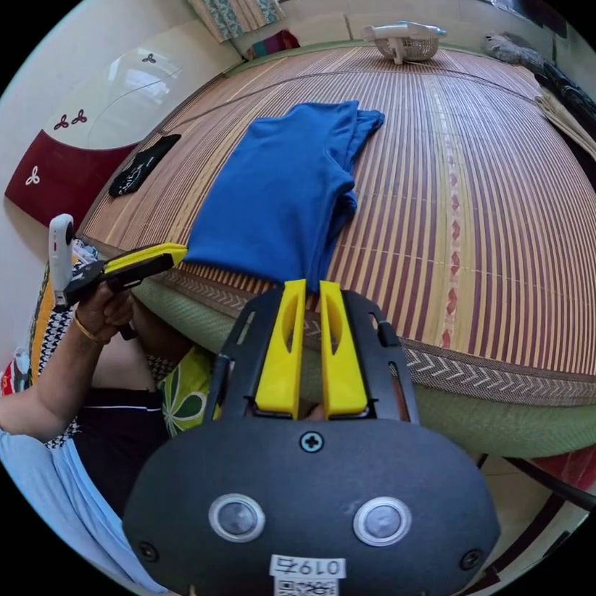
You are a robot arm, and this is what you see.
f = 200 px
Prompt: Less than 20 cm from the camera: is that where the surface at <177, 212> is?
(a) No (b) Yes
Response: a

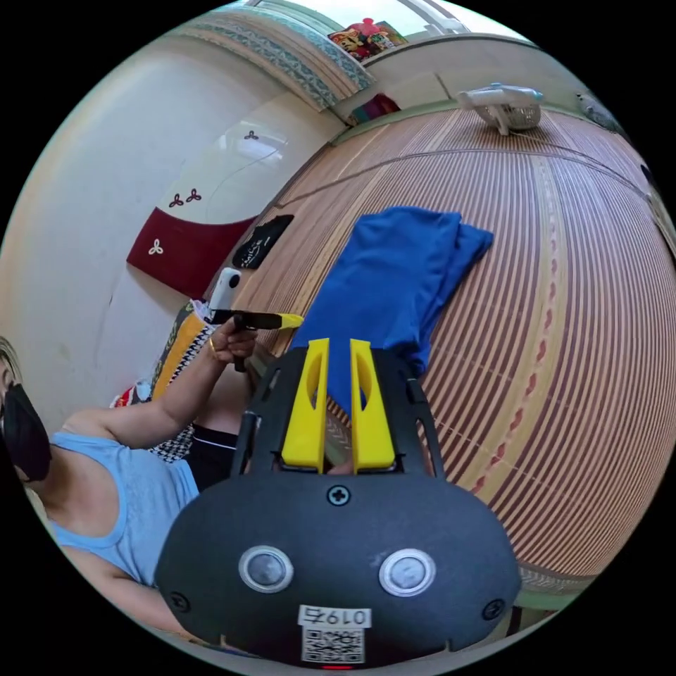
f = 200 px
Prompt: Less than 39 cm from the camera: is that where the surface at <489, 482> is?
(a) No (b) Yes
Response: b

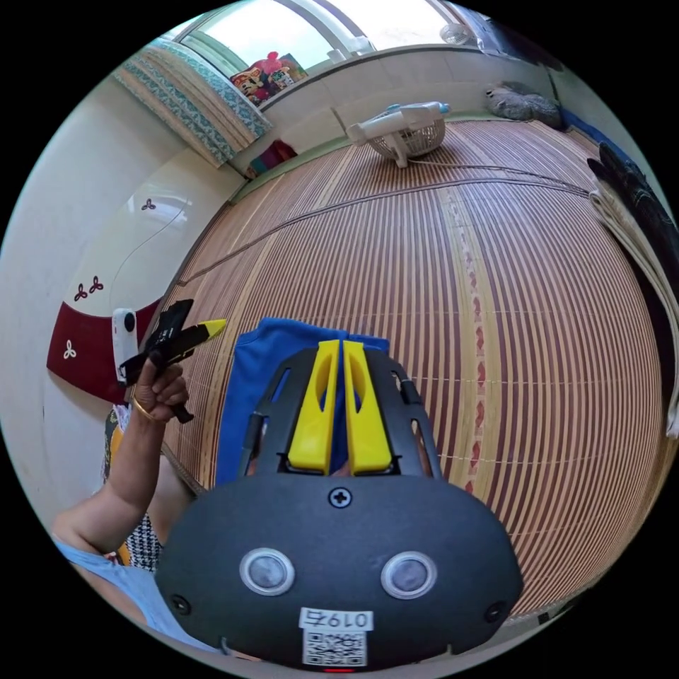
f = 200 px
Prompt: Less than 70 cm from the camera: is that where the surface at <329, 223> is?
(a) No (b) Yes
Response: b

